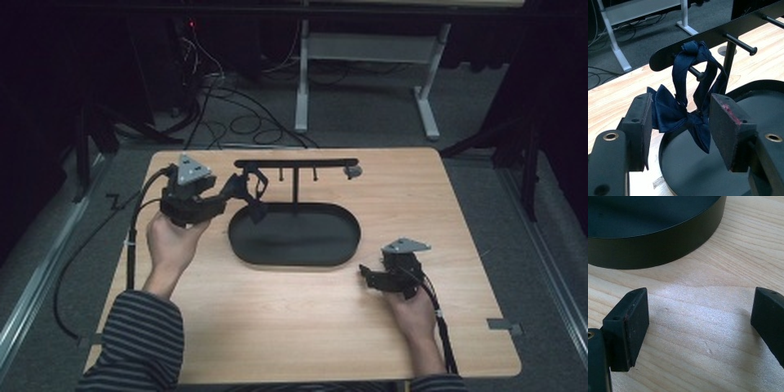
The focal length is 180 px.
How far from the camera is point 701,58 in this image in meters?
0.156

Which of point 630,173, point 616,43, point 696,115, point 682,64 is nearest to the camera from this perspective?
point 682,64

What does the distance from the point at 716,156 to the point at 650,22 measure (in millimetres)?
1975

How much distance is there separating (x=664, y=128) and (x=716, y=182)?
15.7 cm

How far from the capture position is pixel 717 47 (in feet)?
1.654

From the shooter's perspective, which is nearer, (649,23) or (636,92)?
(636,92)

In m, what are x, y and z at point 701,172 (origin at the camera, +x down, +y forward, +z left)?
(0.117, 0.281, -0.023)

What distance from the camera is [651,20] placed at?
1.994 meters

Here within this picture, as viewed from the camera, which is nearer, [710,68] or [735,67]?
[710,68]

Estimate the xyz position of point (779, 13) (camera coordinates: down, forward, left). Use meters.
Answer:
(-0.110, 0.245, -0.120)

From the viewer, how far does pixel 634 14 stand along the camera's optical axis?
150.5cm

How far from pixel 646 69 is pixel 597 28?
1579 mm

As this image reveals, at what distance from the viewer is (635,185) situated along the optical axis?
10.51 inches

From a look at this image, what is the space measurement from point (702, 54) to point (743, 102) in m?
0.241

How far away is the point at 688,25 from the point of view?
1831mm

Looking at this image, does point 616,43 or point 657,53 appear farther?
point 616,43

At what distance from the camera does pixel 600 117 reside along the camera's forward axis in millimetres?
351

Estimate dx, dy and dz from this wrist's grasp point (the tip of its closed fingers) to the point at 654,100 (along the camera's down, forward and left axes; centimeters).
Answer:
(-0.4, 6.6, 2.8)

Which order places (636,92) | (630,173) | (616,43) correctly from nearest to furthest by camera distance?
(630,173) < (636,92) < (616,43)

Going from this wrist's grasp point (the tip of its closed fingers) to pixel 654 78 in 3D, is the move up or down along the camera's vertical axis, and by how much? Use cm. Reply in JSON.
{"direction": "up", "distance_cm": 5.3}

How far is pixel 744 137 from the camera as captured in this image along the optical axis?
0.076 metres

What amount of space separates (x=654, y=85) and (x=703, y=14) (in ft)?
6.293

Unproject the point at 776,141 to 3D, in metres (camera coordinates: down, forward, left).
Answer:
(0.016, 0.069, -0.033)

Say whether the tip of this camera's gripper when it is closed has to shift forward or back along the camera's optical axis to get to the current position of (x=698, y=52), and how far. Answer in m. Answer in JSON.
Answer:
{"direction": "forward", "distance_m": 0.041}

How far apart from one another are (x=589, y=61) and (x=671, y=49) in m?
1.633

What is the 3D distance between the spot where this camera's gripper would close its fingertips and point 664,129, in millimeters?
62

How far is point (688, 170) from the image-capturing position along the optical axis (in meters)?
0.283
